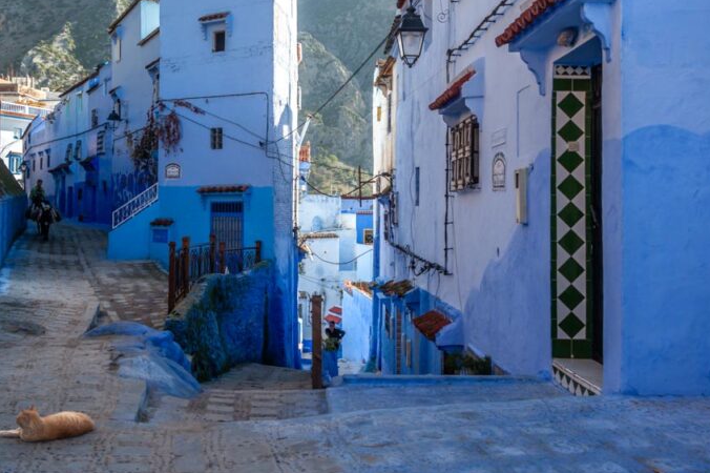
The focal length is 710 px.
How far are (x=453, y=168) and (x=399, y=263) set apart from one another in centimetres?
636

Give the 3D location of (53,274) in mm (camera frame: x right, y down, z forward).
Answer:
(-7093, 912, 16107)

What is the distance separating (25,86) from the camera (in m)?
49.6

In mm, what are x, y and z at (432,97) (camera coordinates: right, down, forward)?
(1346, -2454, 12515)

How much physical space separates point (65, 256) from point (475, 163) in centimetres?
1472

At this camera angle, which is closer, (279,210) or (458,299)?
(458,299)

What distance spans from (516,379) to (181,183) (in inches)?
663

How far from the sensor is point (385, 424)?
5029 mm

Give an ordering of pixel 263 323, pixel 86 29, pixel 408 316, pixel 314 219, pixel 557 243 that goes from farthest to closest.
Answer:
pixel 86 29 → pixel 314 219 → pixel 263 323 → pixel 408 316 → pixel 557 243

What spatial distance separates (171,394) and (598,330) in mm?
4167

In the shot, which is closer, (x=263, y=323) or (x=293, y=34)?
(x=263, y=323)

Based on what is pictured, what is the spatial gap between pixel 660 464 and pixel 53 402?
4574mm

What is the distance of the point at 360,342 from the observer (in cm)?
2847

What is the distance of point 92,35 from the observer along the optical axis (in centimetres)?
6335

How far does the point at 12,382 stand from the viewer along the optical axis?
641 centimetres

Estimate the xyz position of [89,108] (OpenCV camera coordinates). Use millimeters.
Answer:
(-13107, -6304, 33651)

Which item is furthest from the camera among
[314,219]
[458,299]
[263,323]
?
[314,219]

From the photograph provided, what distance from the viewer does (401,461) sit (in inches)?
170

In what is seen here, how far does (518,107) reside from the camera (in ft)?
25.3

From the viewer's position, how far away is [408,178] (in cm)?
1531

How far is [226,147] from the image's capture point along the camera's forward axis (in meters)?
21.9

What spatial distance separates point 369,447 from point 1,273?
12.8 meters

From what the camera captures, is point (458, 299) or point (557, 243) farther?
point (458, 299)
